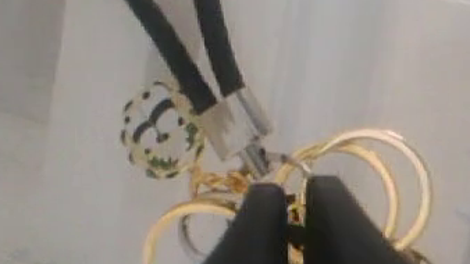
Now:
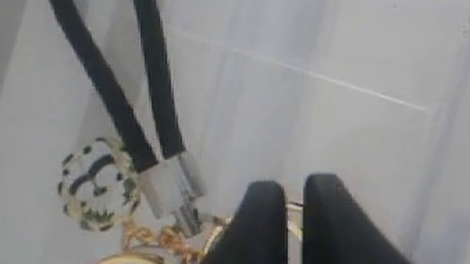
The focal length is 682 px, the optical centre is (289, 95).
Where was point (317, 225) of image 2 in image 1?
on the gripper
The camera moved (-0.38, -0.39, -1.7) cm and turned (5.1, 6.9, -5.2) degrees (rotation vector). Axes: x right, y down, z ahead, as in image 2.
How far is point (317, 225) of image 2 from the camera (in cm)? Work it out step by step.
In image 1: it moves with the camera, so can't triangulate
Depth by eye ≈ 10.4 cm
